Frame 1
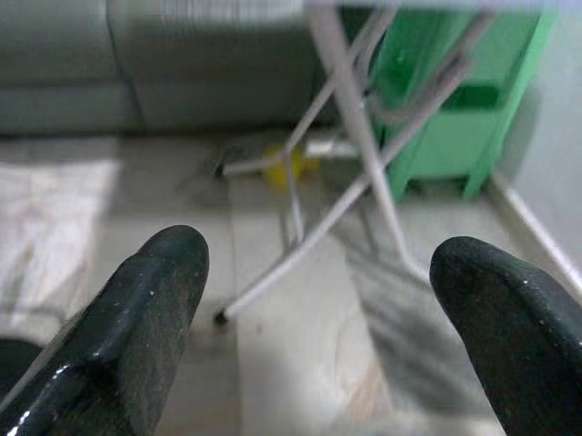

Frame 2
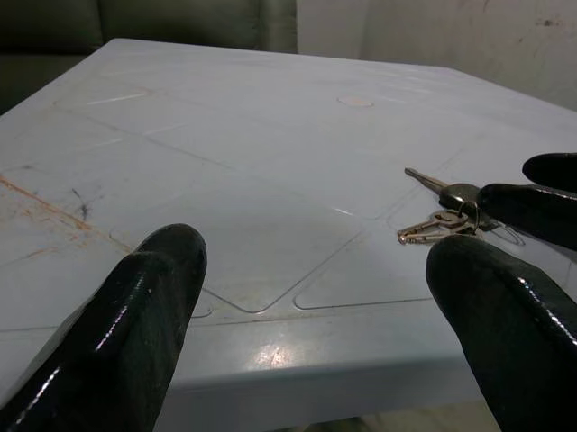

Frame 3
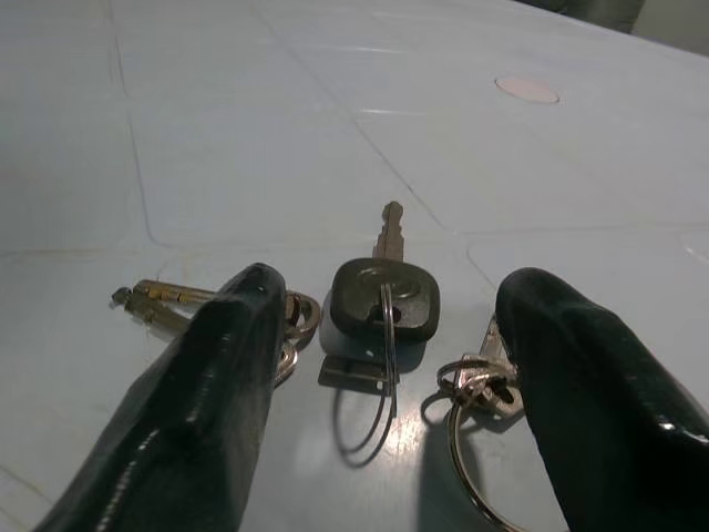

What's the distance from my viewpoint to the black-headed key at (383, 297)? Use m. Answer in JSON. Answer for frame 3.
{"answer_m": 0.128}
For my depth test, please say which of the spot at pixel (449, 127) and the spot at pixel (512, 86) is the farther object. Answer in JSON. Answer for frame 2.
{"answer": "spot at pixel (512, 86)"}
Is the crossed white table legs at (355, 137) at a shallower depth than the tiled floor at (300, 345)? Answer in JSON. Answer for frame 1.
{"answer": true}
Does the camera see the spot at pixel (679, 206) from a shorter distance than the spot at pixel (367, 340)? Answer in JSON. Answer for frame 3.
{"answer": false}
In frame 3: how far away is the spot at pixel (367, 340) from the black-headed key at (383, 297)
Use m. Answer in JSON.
{"answer_m": 0.013}
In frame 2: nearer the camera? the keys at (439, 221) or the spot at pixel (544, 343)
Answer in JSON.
{"answer": "spot at pixel (544, 343)"}
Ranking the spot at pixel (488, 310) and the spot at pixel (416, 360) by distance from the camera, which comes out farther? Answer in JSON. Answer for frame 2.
{"answer": "spot at pixel (416, 360)"}
